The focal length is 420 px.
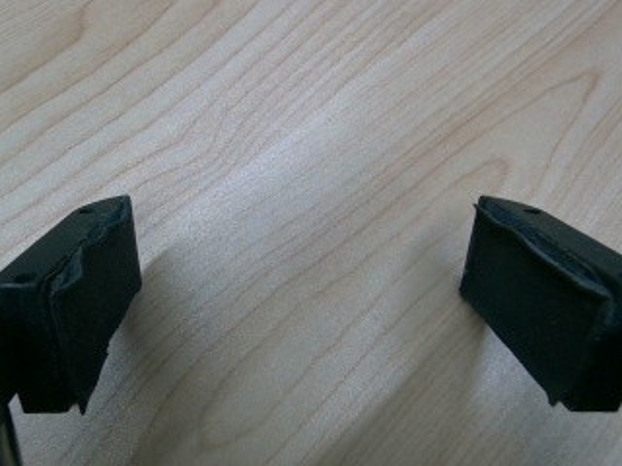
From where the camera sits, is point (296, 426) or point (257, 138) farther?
point (257, 138)

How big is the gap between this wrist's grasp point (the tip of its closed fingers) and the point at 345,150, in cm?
3.3

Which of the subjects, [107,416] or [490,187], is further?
[490,187]

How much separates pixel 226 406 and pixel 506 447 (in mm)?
61

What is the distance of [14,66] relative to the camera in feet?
0.40

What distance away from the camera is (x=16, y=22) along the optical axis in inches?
5.11

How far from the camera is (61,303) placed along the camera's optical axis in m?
0.06

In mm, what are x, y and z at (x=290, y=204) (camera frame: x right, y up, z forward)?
(-6, 8, 113)

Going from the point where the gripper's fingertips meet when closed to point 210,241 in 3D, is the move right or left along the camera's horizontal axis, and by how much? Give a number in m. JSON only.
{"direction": "left", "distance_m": 0.025}

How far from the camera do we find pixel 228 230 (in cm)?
10.9

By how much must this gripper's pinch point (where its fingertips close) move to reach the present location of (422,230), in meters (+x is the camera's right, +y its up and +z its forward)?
(0.029, 0.007, 0.001)

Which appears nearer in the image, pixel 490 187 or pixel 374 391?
pixel 374 391

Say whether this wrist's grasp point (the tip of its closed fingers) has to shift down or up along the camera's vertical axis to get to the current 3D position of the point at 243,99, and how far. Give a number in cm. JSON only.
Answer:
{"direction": "up", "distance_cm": 4.7}

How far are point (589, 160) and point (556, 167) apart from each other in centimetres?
1.1

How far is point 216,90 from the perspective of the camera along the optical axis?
126 mm

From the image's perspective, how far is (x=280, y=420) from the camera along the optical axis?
0.304 feet

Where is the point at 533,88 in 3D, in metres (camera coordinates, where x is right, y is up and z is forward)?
(0.069, 0.045, 0.137)

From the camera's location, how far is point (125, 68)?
4.96 inches

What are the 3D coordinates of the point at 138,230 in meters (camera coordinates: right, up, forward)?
(-0.046, 0.001, 0.107)

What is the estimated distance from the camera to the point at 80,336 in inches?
2.69

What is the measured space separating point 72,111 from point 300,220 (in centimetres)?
7.5

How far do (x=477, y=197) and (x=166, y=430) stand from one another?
9.8cm

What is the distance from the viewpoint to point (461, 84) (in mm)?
136

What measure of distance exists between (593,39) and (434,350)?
12.1cm
